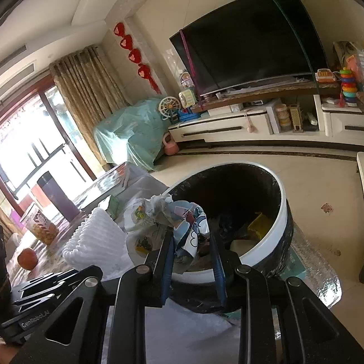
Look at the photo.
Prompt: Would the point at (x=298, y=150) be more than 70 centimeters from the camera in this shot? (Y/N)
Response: Y

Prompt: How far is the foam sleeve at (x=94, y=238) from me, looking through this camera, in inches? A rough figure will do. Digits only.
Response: 6

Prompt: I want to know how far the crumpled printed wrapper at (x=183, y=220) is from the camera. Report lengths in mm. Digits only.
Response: 122

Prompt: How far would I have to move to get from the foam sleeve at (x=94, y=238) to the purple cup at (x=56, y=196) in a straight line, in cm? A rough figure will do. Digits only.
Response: 45

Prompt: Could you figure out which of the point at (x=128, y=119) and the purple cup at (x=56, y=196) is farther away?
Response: point at (x=128, y=119)

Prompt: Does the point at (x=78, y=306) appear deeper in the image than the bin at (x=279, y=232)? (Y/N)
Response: N

